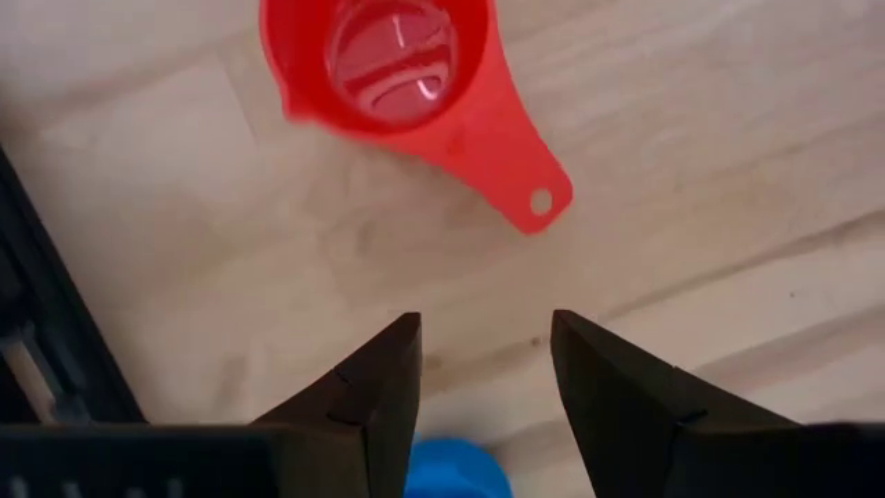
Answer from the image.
1. What distance is the red cup seen at x=380, y=57 from the robot's fingertips? Report lengths in centimeters. Answer in a sentence.
The red cup seen at x=380, y=57 sits 15.4 centimeters from the gripper's fingertips.
